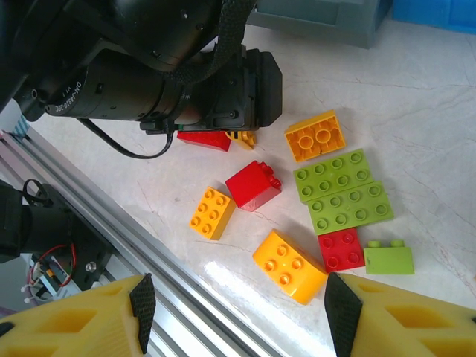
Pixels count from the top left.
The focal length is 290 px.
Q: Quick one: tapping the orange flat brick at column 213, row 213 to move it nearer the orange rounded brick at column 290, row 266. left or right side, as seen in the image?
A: left
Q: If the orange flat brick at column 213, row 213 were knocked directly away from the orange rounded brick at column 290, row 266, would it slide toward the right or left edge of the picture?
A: left
